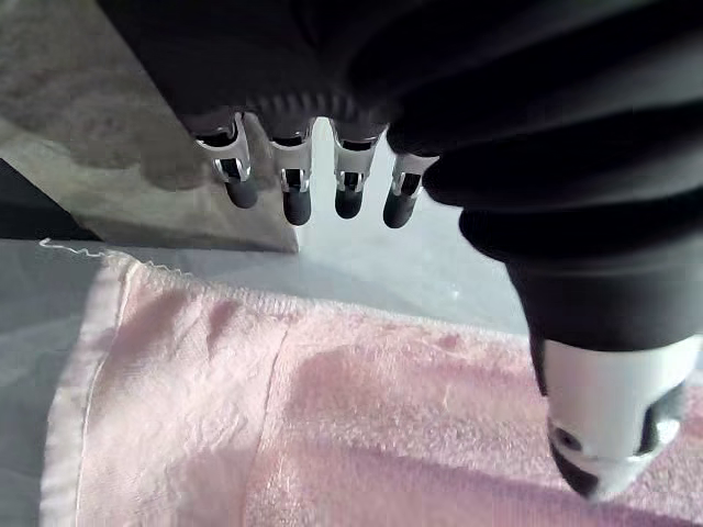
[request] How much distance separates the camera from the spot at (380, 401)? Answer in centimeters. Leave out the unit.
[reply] 19.4
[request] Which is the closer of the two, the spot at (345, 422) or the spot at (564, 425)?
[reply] spot at (564, 425)
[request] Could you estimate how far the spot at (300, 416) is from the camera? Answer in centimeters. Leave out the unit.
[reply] 18.9
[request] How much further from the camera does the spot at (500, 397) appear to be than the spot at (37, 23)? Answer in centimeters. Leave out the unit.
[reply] 10.6
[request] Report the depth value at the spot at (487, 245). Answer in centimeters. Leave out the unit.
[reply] 6.5
